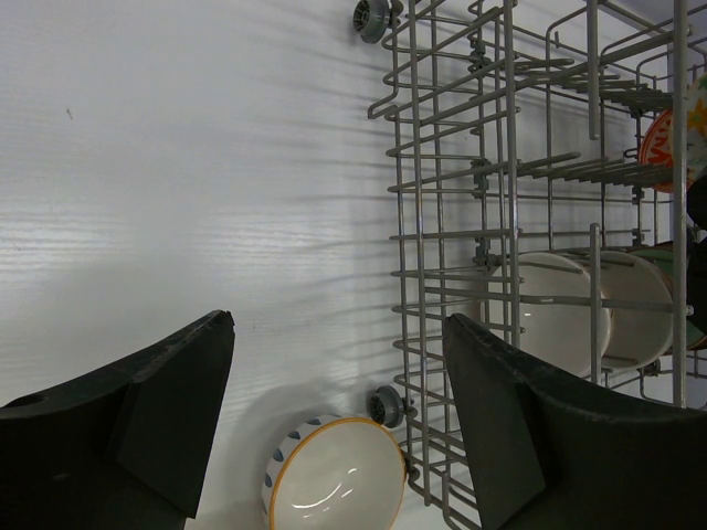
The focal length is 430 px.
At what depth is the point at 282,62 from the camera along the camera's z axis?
336 mm

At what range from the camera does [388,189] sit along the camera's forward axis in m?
0.39

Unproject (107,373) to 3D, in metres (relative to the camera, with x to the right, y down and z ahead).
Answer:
(-0.053, 0.022, 0.091)

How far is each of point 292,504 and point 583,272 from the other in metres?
0.30

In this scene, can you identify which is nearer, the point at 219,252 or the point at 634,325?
the point at 219,252

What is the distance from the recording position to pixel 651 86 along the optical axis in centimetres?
60.2

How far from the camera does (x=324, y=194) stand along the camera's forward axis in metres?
0.36

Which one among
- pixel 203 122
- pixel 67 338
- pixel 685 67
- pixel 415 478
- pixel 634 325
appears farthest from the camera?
pixel 634 325

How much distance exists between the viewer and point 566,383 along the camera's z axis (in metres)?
0.08

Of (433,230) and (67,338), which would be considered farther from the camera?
(433,230)

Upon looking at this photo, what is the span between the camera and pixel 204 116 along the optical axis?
30.7 centimetres

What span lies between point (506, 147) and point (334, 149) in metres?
0.22

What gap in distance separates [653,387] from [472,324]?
0.65 meters

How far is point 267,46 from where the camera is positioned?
33.0cm

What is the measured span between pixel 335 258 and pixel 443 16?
26.8cm

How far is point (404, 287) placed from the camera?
393 millimetres

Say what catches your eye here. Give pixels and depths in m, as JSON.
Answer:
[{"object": "orange-rimmed bowl", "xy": [337, 476], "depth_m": 0.342}]

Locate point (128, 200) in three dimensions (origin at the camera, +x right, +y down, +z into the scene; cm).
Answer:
(-15.0, -4.7, 28.2)
